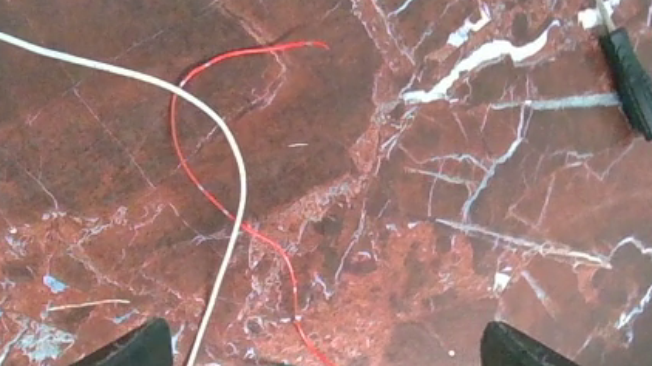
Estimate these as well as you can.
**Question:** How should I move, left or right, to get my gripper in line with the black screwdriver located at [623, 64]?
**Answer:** Should be right.

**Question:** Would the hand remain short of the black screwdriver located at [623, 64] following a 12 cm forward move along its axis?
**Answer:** yes

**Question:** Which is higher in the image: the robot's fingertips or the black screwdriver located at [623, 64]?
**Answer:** The black screwdriver located at [623, 64] is higher in the image.

